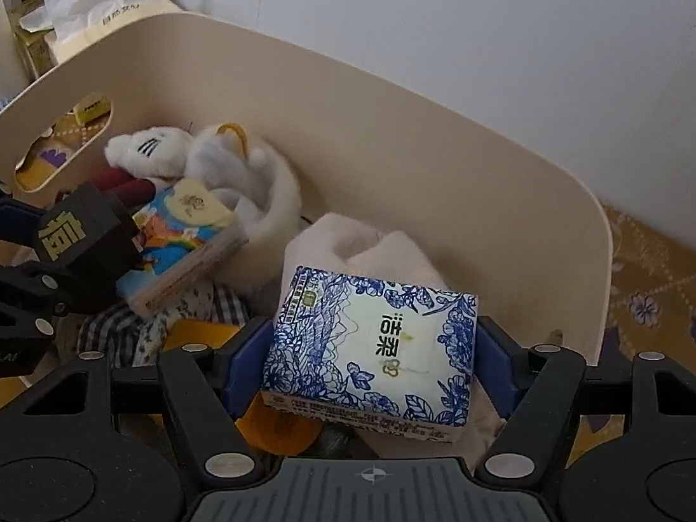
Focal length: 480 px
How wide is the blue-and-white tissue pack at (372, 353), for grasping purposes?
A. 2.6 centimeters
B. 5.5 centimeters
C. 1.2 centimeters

B

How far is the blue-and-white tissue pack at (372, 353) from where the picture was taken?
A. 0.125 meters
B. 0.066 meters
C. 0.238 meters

A

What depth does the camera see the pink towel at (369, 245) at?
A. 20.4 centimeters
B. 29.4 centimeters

A

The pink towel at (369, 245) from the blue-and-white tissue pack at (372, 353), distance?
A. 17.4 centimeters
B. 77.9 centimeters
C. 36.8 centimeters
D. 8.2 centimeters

D

